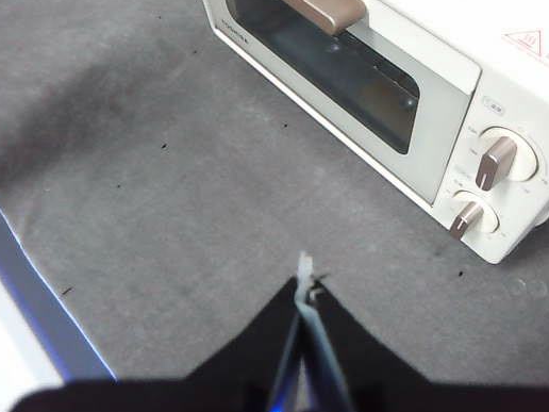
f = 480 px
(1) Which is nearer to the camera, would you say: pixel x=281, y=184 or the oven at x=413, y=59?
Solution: oven at x=413, y=59
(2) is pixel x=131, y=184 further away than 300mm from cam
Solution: yes
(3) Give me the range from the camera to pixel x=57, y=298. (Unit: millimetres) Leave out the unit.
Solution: 421
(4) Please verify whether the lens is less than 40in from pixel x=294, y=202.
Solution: yes
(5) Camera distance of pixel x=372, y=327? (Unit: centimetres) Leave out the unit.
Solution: 37.9
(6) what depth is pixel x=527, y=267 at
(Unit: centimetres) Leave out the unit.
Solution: 38.4
